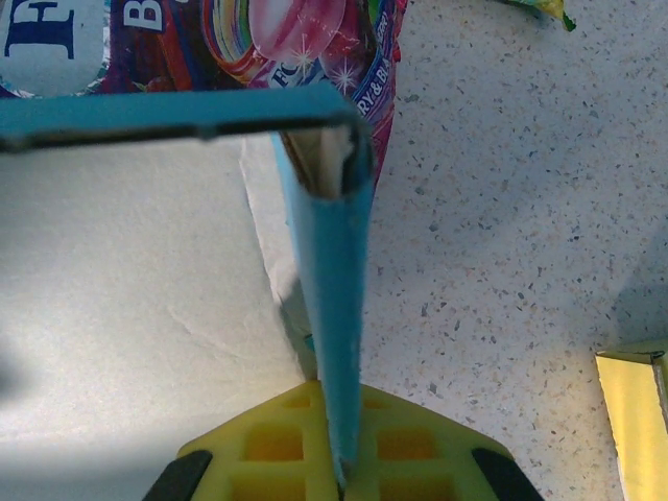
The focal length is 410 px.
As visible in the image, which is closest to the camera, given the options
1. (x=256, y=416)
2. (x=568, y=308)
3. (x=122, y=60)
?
(x=256, y=416)

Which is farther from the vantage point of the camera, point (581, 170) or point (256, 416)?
point (581, 170)

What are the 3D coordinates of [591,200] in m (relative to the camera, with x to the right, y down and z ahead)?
(0.127, -0.027, 0.201)

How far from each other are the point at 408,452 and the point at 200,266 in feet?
0.285

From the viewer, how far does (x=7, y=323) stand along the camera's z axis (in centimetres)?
12.3

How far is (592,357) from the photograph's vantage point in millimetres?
186

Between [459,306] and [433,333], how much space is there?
0.67 inches

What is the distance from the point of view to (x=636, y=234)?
0.203 meters

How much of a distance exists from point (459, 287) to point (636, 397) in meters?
0.080

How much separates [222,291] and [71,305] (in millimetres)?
46

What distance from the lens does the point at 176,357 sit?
130mm

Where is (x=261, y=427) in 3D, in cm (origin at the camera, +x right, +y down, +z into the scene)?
(-1.3, 3.0, 7.2)

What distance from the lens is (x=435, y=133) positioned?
0.187 meters

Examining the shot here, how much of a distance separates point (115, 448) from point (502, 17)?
253mm

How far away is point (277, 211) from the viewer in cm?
12.9

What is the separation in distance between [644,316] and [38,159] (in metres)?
0.258

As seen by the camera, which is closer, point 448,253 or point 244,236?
point 244,236

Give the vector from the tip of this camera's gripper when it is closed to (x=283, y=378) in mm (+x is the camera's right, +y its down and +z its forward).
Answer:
(-18, 5, 38)

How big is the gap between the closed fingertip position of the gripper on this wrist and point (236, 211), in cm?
7.0

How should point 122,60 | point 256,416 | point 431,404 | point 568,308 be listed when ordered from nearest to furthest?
point 256,416, point 122,60, point 431,404, point 568,308

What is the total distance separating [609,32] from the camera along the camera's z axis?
0.222 metres

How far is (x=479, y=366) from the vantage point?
0.568 ft

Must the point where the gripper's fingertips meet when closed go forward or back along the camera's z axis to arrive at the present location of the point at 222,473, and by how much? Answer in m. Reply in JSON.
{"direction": "back", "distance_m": 0.035}

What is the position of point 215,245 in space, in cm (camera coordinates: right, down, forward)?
(-3.8, -0.3, 13.1)

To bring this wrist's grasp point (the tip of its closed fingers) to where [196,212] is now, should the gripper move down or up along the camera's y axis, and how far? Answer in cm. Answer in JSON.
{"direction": "up", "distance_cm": 4.8}

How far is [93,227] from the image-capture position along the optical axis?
12.6 centimetres
